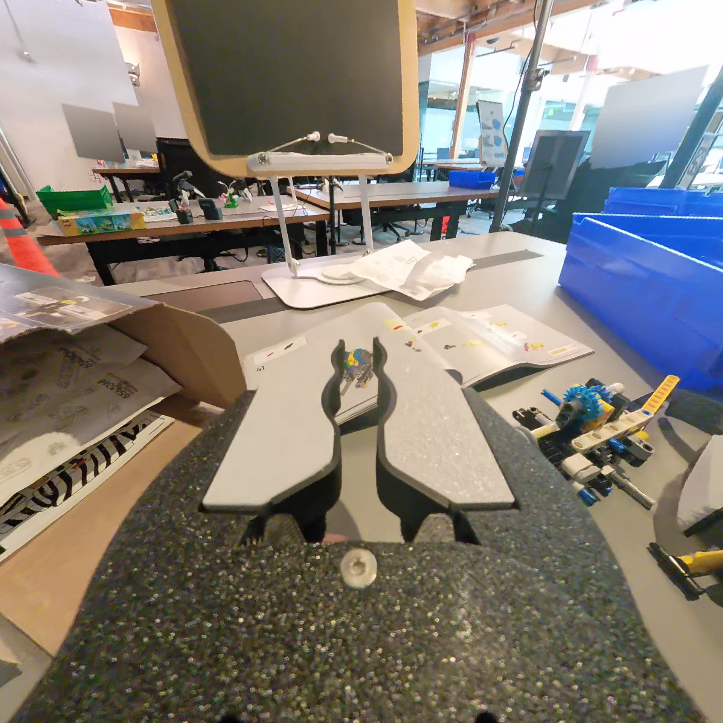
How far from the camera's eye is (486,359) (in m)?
0.28

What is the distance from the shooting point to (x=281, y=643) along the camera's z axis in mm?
42

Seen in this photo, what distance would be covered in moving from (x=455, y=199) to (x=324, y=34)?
6.069 ft

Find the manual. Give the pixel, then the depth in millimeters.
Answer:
(411,352), 112 millimeters

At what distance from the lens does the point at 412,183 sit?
8.109 feet

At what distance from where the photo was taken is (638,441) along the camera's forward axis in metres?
0.19

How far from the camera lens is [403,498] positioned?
0.07 metres

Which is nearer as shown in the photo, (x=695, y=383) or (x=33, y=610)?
(x=33, y=610)

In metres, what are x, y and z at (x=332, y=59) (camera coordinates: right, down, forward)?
(-0.038, -0.394, 0.395)

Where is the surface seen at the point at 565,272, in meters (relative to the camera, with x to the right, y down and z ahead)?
(0.316, -0.139, 0.471)

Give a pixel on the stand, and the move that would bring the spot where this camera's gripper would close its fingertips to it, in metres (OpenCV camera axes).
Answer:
(313, 290), offset (-0.070, -0.095, 0.299)

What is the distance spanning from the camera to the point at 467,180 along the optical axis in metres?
2.33

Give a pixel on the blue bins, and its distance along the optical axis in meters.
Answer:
(645,282), 0.314 meters

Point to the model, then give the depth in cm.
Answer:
(594, 430), 18.6 cm

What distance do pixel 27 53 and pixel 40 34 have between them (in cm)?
30.3

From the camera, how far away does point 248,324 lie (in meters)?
0.36

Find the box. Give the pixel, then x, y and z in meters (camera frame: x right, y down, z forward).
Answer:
[176,344], at (-0.132, -0.012, 0.217)

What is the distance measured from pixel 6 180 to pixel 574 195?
6471mm

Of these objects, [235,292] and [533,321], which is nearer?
[533,321]

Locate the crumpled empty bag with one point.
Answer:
(411, 270)

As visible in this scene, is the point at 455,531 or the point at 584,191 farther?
the point at 584,191

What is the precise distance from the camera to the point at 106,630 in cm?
4.6

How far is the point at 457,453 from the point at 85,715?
0.07 m
